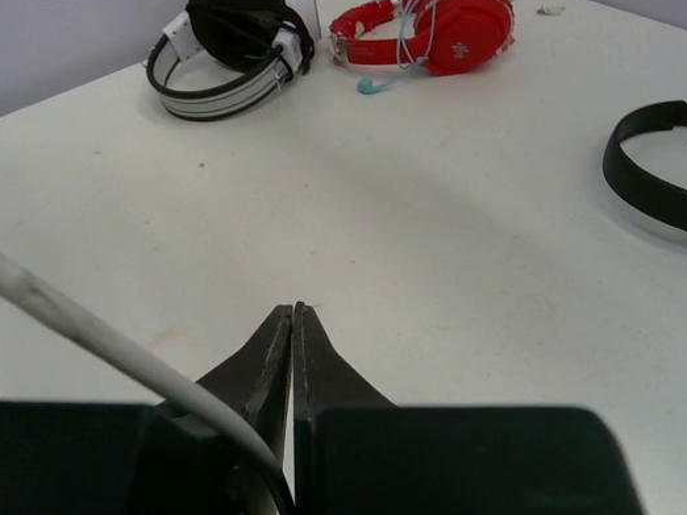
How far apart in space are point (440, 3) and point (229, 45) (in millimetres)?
220

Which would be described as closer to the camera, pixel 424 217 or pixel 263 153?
pixel 424 217

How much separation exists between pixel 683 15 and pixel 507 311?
431 millimetres

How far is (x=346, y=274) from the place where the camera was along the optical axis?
36.1 cm

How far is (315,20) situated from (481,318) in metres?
0.371

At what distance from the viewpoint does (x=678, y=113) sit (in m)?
0.429

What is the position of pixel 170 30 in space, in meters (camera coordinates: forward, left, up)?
(0.540, 0.185, 0.242)

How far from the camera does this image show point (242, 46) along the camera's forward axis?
53.8 cm

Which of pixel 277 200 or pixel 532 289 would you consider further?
pixel 277 200

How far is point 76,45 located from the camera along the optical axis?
23.32 inches

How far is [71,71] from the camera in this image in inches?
23.81

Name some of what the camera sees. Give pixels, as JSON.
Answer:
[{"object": "thin white cable", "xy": [50, 308]}]

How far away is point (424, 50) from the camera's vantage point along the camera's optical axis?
495mm

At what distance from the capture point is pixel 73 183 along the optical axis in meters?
0.462

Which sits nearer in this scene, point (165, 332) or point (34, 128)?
point (165, 332)

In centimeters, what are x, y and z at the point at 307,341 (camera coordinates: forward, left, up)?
(11.1, 0.8, -1.8)

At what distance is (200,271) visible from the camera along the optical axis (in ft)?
1.227

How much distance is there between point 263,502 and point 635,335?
306mm
